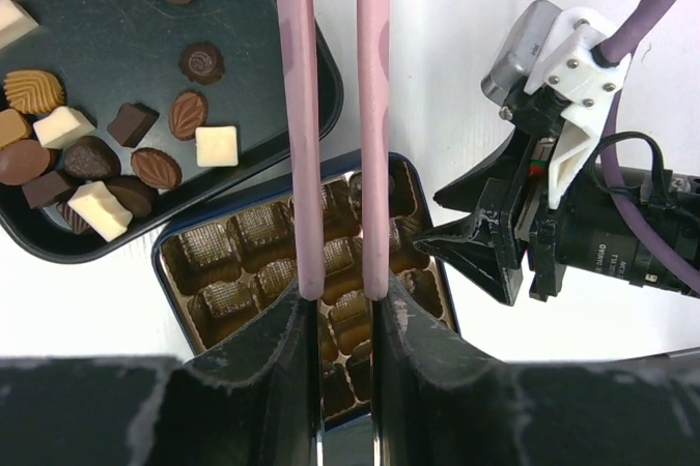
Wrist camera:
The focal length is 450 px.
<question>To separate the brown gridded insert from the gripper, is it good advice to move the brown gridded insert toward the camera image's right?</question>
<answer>no</answer>
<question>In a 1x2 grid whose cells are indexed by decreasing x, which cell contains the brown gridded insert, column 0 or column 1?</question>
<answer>column 1</answer>
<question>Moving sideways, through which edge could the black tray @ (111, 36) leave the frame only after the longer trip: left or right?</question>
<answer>right</answer>
